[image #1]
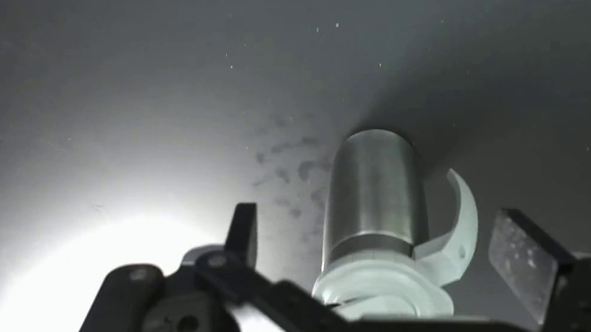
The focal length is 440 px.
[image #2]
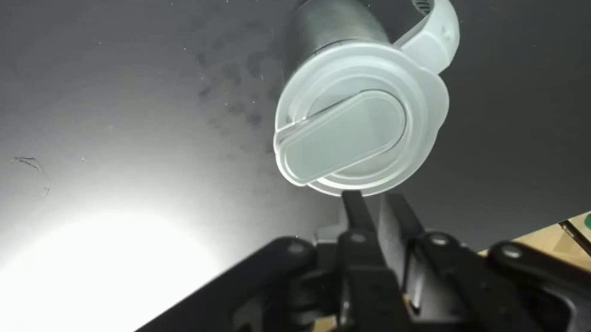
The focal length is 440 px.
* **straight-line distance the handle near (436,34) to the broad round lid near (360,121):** 6 cm
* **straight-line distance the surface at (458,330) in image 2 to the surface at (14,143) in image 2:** 55 cm
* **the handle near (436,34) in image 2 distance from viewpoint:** 23 cm
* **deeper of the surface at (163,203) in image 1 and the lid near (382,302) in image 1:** the surface at (163,203) in image 1
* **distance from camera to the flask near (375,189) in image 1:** 36 cm
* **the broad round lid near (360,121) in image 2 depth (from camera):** 23 cm
